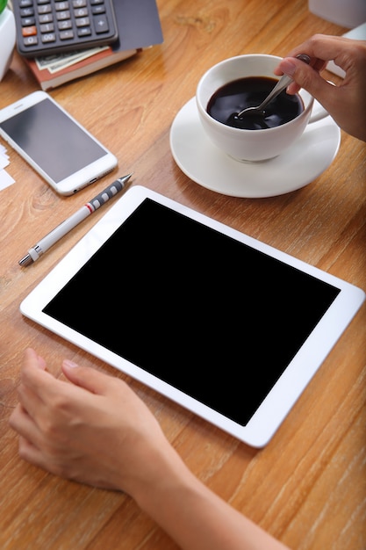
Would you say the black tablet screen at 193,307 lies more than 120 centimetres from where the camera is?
No

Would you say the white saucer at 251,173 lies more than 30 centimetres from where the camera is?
Yes

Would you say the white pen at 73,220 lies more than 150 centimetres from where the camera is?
No

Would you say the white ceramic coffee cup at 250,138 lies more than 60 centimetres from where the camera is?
Yes

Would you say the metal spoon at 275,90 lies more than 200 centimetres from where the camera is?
No

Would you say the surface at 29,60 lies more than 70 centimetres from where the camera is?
Yes

